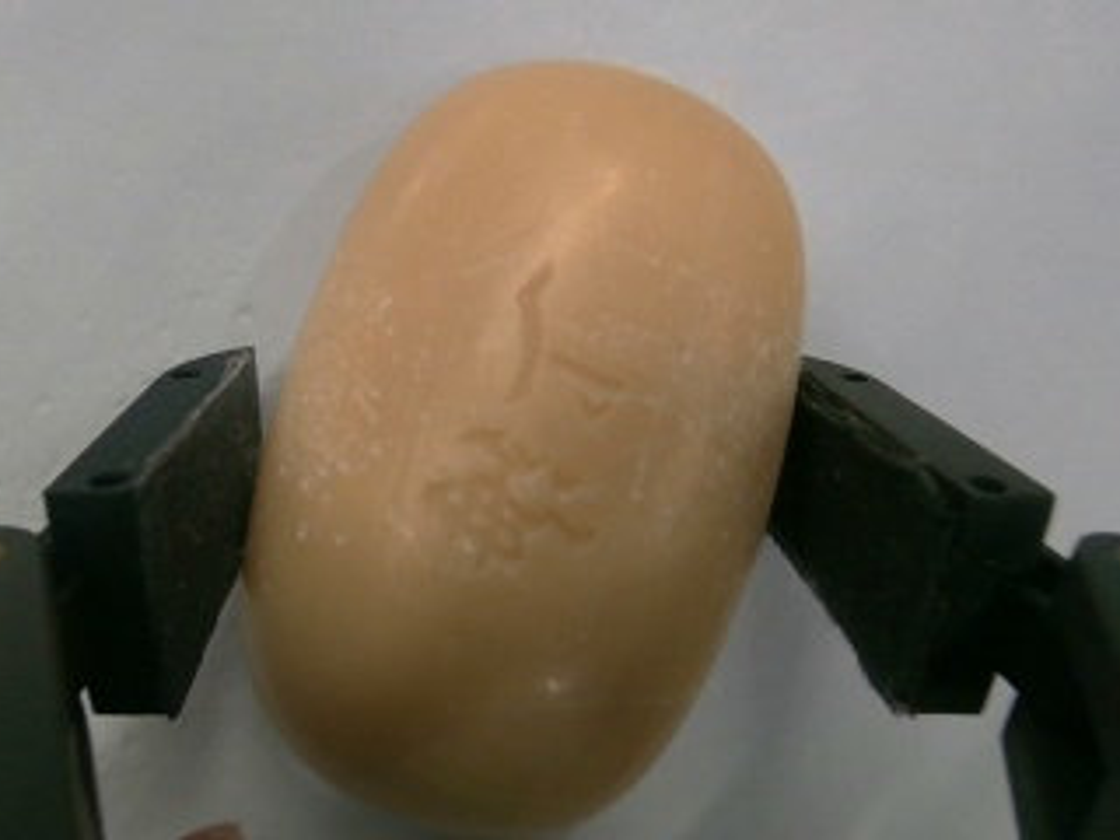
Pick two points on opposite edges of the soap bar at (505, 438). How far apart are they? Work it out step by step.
True size ≈ 5.4 cm
Opposite edges: (288, 366), (763, 525)
Size in pixels = √((763 - 288)² + (525 - 366)²) = 501 px
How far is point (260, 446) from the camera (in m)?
0.09
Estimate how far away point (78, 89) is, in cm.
11.0
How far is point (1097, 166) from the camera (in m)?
0.11
